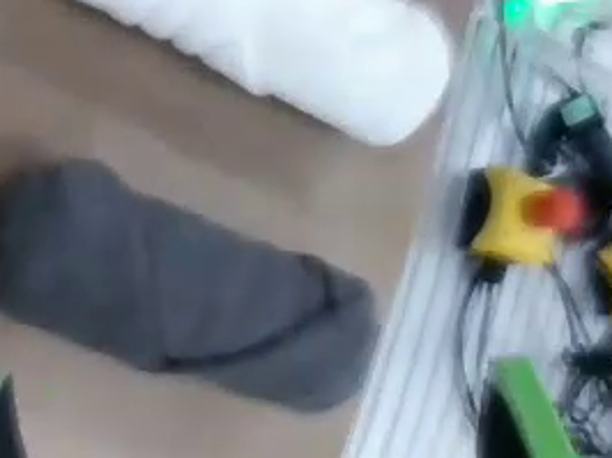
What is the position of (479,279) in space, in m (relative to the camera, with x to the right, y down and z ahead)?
(0.168, 0.050, 0.794)

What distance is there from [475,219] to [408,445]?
22.1 centimetres

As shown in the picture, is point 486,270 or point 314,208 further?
point 486,270

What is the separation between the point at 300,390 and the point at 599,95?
0.666 meters

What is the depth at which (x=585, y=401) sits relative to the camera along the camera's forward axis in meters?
0.889

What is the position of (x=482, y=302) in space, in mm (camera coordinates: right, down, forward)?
(171, 72, 796)

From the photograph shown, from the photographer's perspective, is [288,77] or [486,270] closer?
[288,77]

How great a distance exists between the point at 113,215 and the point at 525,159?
0.590 metres

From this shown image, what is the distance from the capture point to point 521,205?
743 millimetres

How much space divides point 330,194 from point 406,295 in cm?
26.3

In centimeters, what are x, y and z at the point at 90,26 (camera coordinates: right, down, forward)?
(-11.0, -10.3, 40.8)

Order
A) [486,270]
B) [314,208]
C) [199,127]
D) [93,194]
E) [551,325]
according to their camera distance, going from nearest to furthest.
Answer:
[93,194]
[199,127]
[314,208]
[486,270]
[551,325]

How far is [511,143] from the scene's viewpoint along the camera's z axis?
83.1cm

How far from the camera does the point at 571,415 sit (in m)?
0.877

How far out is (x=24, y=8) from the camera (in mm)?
386

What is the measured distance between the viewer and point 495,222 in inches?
29.25

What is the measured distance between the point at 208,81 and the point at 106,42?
6.3cm

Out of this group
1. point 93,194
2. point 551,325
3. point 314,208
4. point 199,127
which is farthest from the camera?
point 551,325

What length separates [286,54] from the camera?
41.0cm

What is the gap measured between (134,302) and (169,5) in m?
0.140

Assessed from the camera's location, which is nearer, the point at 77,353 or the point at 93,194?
the point at 93,194

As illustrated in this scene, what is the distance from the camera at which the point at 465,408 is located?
2.586ft

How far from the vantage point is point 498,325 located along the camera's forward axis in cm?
81.2
